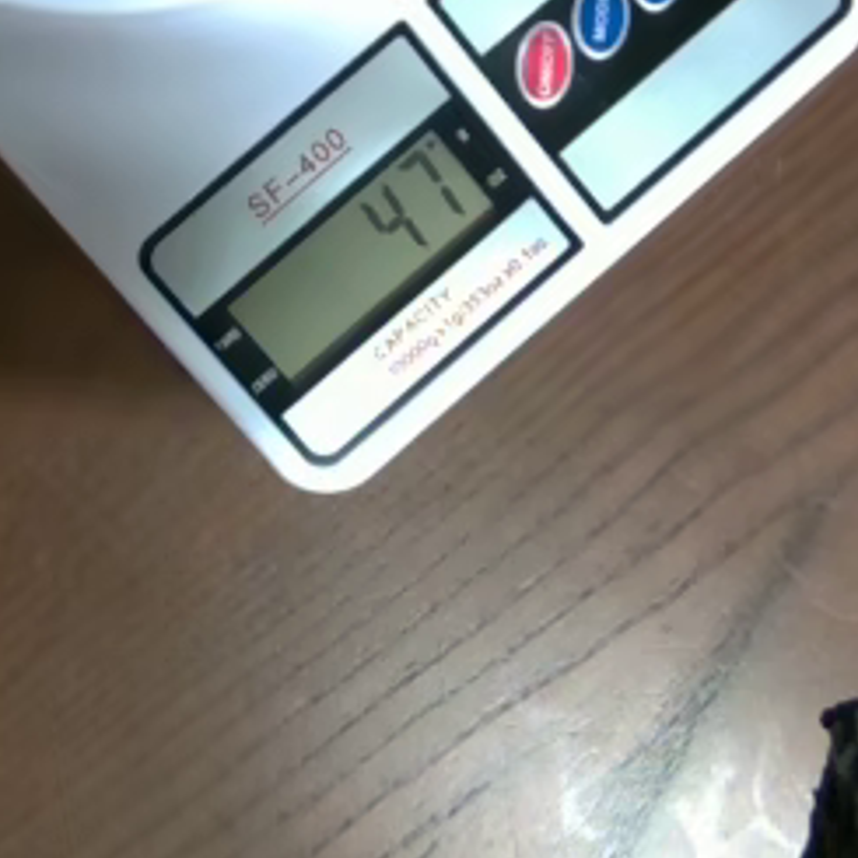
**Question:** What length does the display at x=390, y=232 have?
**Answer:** Approximately 2.0 inches

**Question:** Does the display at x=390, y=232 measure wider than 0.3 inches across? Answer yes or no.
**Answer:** Yes

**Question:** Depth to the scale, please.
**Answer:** Approximately 8.4 inches

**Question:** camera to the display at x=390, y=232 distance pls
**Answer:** Approximately 8.5 inches

